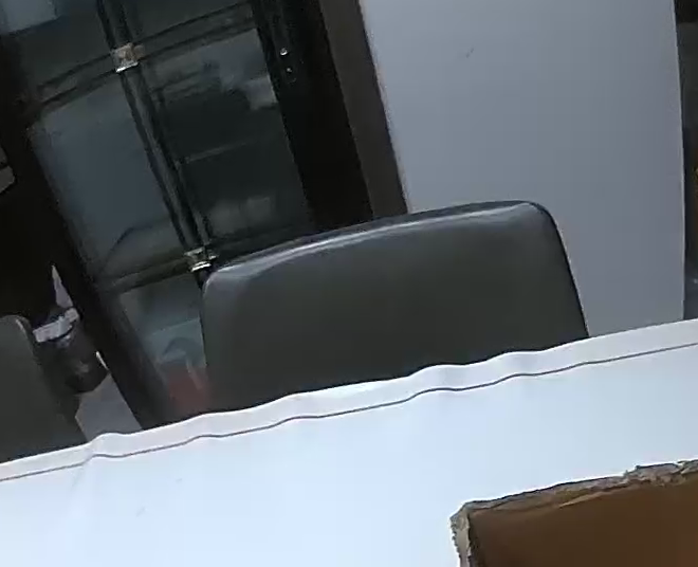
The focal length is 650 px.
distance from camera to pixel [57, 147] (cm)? 140.2
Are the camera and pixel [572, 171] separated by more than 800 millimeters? Yes.
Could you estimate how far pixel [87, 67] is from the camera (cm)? 131.2
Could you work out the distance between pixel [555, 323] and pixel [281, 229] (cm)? 97.6
